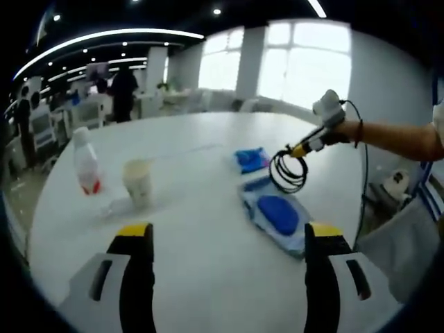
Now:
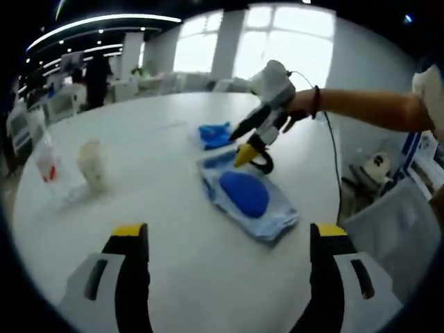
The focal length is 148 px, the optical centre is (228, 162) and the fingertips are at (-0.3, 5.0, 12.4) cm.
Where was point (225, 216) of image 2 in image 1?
[263, 234]
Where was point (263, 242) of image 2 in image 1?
[294, 255]
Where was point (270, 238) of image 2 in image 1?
[300, 252]
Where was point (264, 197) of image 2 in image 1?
[295, 217]
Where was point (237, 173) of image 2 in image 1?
[272, 197]
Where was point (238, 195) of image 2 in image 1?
[273, 216]
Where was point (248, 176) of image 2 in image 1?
[281, 199]
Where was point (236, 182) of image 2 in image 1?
[272, 204]
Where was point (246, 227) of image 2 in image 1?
[280, 243]
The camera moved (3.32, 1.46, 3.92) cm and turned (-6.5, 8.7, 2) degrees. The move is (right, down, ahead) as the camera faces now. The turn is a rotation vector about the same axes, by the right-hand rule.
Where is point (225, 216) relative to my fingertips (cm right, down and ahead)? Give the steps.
In image 1: (263, 234)
Lens distortion: too large to triangulate
Depth by eye ≈ 22.4 cm
Right of the camera ≈ -0.4 cm
Down from the camera ≈ 8.6 cm
Offset = (right, down, depth) - fingertips = (-0.4, 8.6, 22.4) - (-0.3, 5.0, 12.4) = (-0.1, 3.6, 10.0) cm
Would closing now pinch that exact spot? no
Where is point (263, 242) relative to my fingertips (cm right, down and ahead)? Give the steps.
In image 1: (294, 255)
Lens distortion: too large to triangulate
Depth by eye ≈ 19.4 cm
Right of the camera ≈ 5.3 cm
Down from the camera ≈ 11.9 cm
Offset = (right, down, depth) - fingertips = (5.3, 11.9, 19.4) - (-0.3, 5.0, 12.4) = (5.6, 6.9, 7.0) cm
Would closing now pinch that exact spot? no
